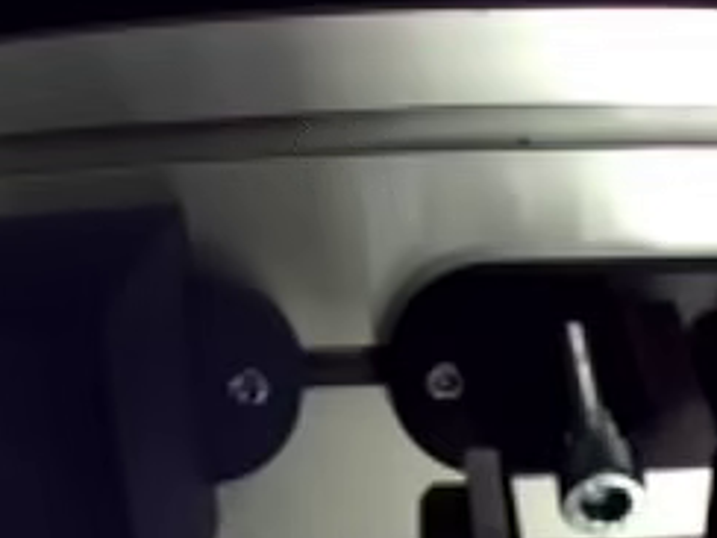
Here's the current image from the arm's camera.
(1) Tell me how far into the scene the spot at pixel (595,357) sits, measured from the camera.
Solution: ~21.8 centimeters
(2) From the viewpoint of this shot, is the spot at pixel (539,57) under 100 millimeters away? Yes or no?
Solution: no
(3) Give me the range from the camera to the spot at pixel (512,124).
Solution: ~23.0 centimeters
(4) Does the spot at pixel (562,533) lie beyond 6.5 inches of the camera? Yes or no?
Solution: yes
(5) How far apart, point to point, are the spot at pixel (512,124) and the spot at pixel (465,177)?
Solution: ~1.5 centimeters
